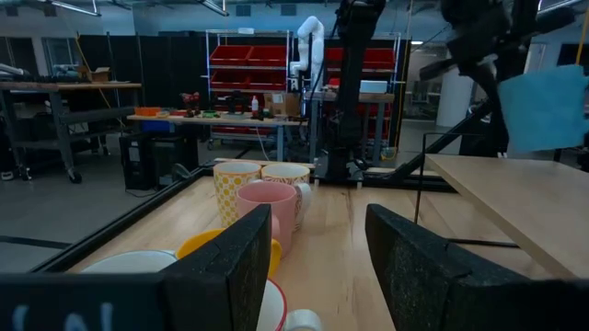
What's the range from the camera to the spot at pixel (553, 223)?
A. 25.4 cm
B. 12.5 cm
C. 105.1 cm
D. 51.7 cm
A. 25.4 cm

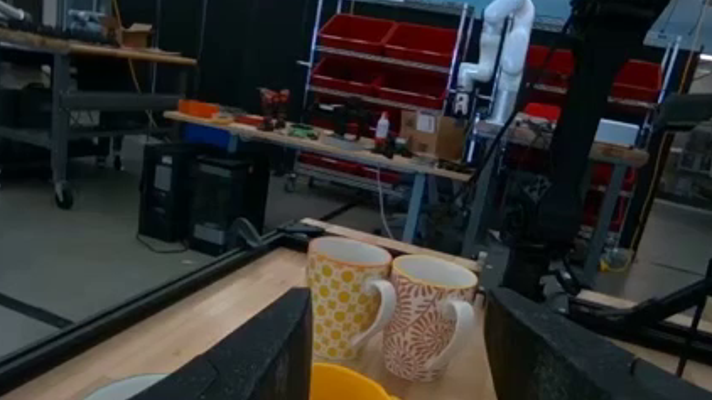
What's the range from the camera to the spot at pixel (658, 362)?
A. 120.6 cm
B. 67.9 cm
B. 67.9 cm

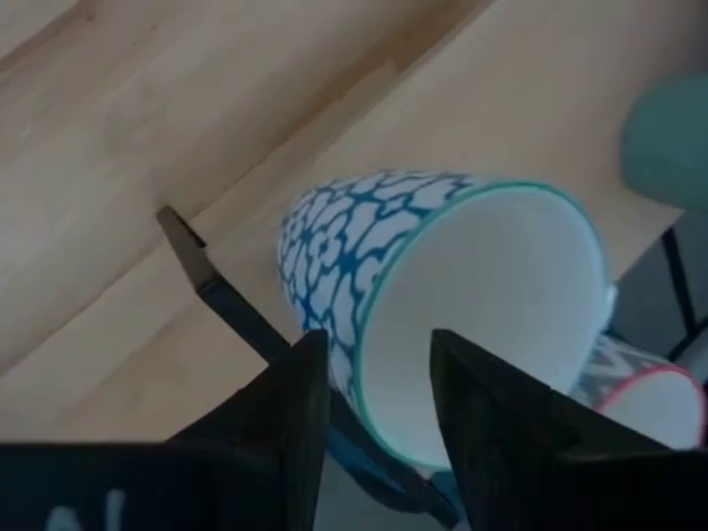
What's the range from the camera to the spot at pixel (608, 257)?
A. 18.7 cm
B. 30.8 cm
B. 30.8 cm

